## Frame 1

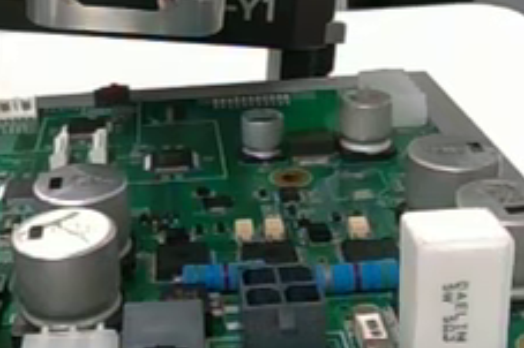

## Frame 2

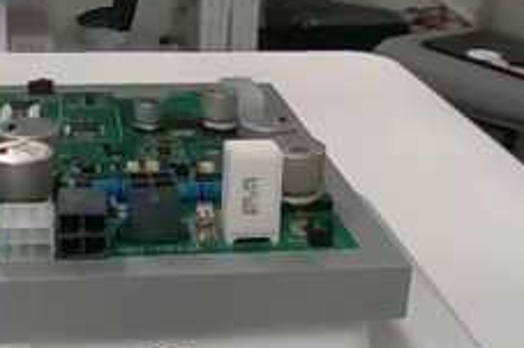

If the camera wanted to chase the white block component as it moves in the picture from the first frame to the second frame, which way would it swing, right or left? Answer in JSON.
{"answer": "left"}
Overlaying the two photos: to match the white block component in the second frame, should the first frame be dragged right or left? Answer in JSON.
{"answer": "left"}
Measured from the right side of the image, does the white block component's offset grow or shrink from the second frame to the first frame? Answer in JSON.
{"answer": "shrink"}
